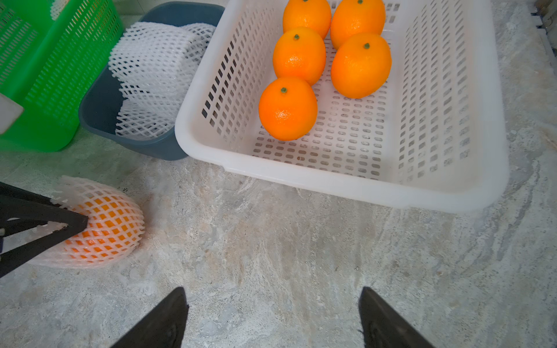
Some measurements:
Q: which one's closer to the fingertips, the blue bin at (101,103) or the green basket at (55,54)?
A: blue bin
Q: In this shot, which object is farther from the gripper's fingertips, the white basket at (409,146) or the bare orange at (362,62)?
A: bare orange
